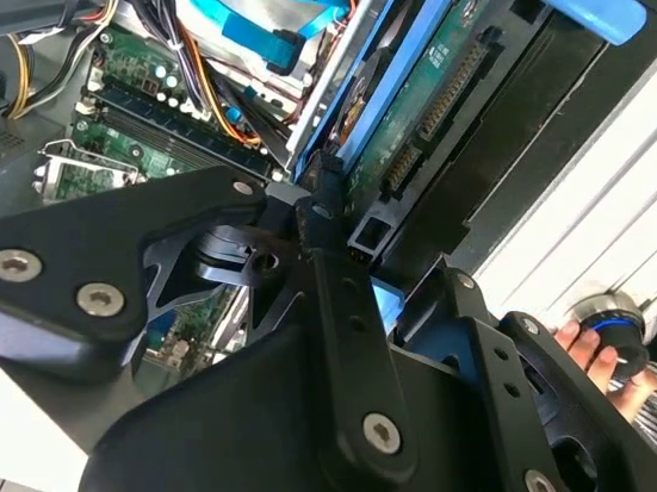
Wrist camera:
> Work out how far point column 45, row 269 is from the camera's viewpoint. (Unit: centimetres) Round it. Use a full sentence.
The depth of point column 45, row 269 is 7 centimetres.
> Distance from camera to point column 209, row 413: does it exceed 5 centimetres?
Yes.
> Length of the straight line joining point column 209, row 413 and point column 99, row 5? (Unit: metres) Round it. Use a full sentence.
A string stretched from point column 209, row 413 to point column 99, row 5 would measure 0.32 metres.
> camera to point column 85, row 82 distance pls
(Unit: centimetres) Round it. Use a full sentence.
Point column 85, row 82 lies at roughly 33 centimetres from the camera.
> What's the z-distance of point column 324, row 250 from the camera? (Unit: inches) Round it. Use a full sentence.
Point column 324, row 250 is at a depth of 4 inches.
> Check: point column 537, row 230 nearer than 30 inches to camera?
Yes.
